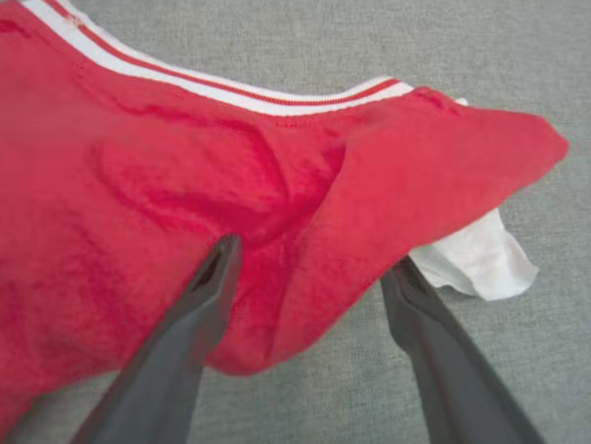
### What's the depth of the garment @ [58, 173] in this frame? Report lengths in cm. No need to be exact.
Somewhere near 11 cm.

### Can you tell how far the point at [394, 71] is from the camera? Report lengths in cm. No need to be exact.
15 cm from the camera.

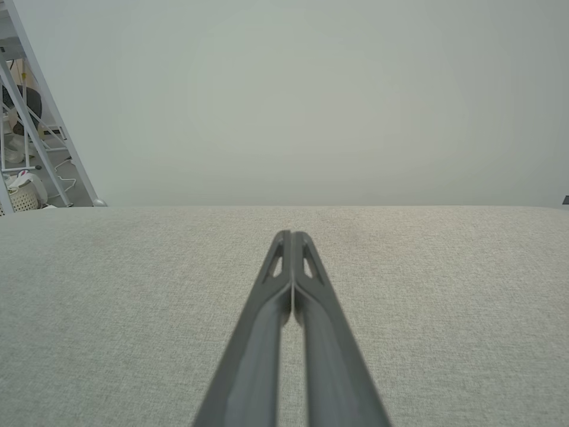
### What's the depth of the point at [556, 361] in this frame? Report lengths in cm. No need to be exact.
Somewhere near 20 cm.

### Can you tell how far the point at [67, 169] is from the camera? Report lengths in cm. No need to be exact.
169 cm from the camera.

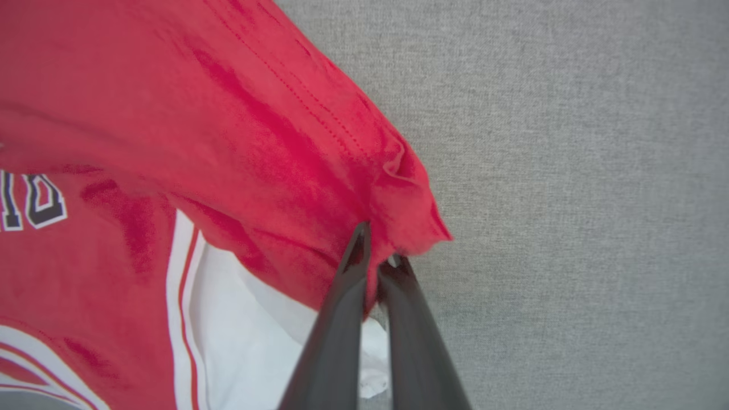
### What's the depth of the point at [664, 196] in this frame? Report lengths in cm. No need to be exact.
Somewhere near 14 cm.

### Can you tell how far the garment @ [256, 113] is from the camera? Report lengths in cm. No need to be exact.
12 cm from the camera.

